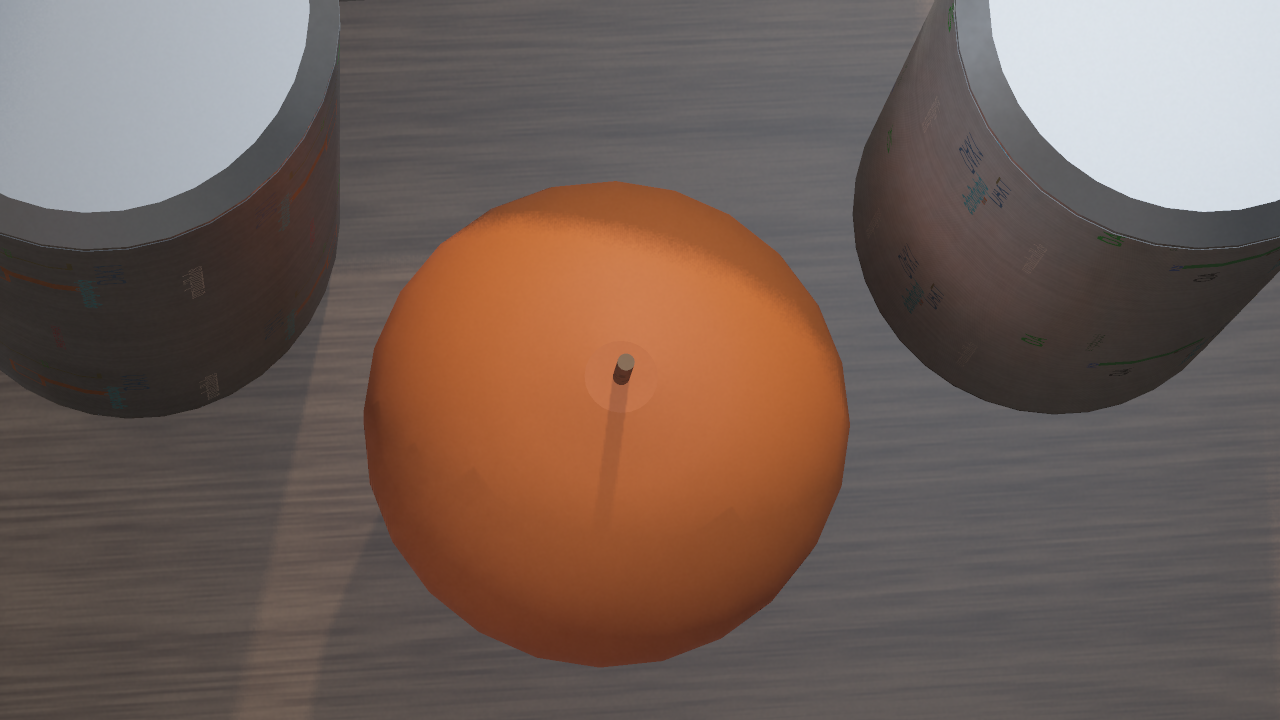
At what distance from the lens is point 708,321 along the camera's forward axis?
1.958ft

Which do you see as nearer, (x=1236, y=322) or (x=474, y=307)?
(x=474, y=307)

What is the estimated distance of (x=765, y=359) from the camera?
0.60 metres

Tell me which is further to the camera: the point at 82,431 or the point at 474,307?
the point at 82,431

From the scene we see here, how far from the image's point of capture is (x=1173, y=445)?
667mm

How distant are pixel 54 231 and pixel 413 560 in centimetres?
10.0

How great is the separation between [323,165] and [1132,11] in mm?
117

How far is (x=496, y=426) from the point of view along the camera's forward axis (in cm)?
59.3

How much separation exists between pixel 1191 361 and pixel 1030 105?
13.1 cm

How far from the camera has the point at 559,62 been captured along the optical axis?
0.67m

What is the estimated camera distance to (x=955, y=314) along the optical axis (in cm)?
62.7

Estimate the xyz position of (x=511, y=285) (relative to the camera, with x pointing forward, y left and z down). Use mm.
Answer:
(599, 19, -11)

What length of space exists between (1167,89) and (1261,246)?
1.01 inches

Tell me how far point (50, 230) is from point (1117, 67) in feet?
0.48

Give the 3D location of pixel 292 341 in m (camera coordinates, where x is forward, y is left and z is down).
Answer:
(0.652, 0.056, -0.003)

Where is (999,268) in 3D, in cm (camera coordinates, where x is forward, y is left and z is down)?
(59.3, -5.3, -1.3)

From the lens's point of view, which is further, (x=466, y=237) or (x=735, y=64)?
(x=735, y=64)

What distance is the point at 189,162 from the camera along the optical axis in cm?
53.9

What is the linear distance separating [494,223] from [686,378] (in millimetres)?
42

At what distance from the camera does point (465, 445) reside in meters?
0.59

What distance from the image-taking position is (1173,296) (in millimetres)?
580
